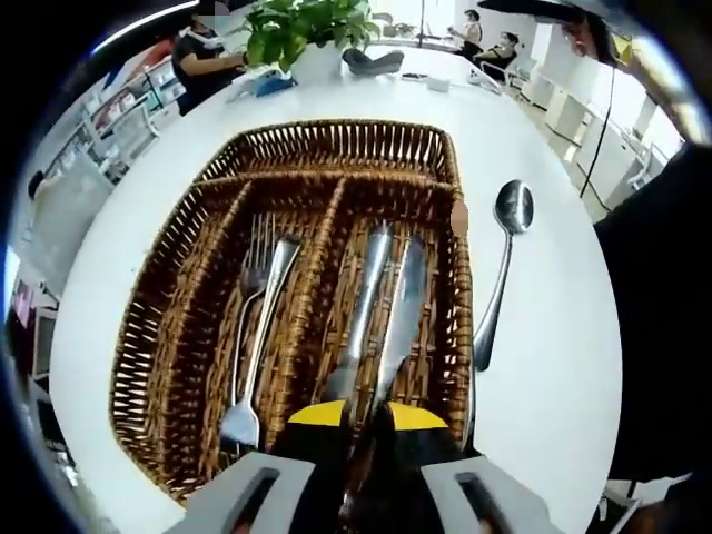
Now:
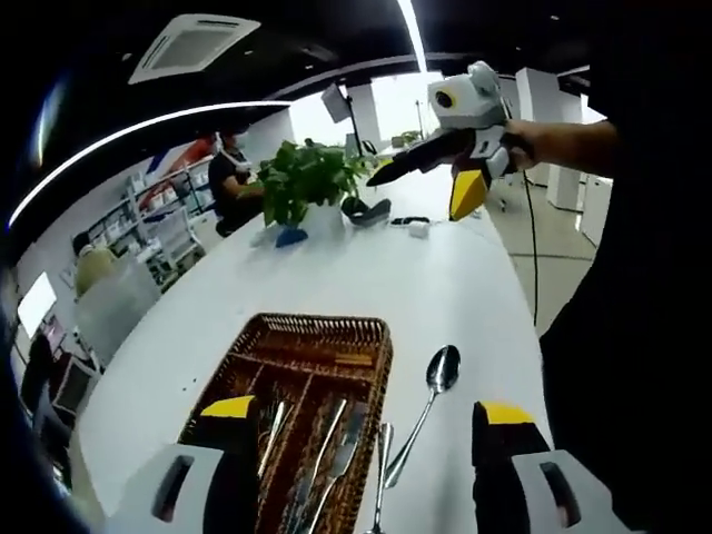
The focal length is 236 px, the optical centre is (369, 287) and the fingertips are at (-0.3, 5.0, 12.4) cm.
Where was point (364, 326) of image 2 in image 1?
[411, 134]
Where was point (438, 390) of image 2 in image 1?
[520, 229]
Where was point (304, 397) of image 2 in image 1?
[331, 212]
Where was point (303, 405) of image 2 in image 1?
[328, 228]
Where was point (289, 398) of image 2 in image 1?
[294, 234]
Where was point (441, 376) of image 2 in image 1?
[519, 212]
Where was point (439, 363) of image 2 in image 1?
[516, 195]
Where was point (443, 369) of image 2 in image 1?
[521, 204]
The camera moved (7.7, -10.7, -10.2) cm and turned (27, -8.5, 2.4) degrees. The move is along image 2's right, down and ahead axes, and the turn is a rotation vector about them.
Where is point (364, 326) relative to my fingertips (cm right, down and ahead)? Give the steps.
In image 1: (411, 134)
Lens distortion: large, but it has little effect on this depth
Without the rotation = (411, 134) rotated by (-27, 8.5, -2.4) degrees = (435, 258)
Disparity in x = 435 − 364 = 71 px
Pixels from centre = 435 − 369 = 66 px
Depth = (focal length × move right − pixels from centre × move ahead) / disparity = (236 × 7.7 − 66 × (-10.2)) / 71 = (1817.2 − (-673.2)) / 71 = 2490.4 / 71 = 35.1 cm
Right of the camera = (x − centre x) × depth / focal length = (364 − 369) × 35.1 / 236 = -0.7 cm
Down from the camera = (y − centre y) × depth / focal length = (326 − 287) × 35.1 / 236 = 5.8 cm
Offset = (right, down, depth) − fingertips = (-0.7, 5.8, 35.1) − (-0.3, 5.0, 12.4) = (-0.4, 0.8, 22.7) cm
Between the fingers? no
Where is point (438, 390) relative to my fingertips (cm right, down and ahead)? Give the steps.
In image 1: (520, 229)
Lens distortion: too large to triangulate
Estimated depth ≈ 27.5 cm
Right of the camera ≈ 9.0 cm
Down from the camera ≈ 13.2 cm
Offset = (right, down, depth) − fingertips = (9.0, 13.2, 27.5) − (-0.3, 5.0, 12.4) = (9.3, 8.2, 15.1) cm
Between the fingers? no
